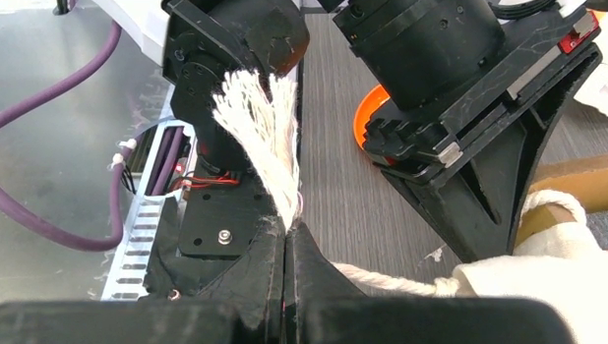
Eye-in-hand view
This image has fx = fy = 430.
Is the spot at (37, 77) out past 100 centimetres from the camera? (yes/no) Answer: No
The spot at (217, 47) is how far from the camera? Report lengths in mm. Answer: 233
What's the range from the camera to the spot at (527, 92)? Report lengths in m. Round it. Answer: 0.18
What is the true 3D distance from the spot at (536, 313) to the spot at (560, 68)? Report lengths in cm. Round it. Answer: 18
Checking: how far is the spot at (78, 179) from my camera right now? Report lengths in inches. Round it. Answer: 14
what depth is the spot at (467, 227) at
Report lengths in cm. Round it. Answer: 20
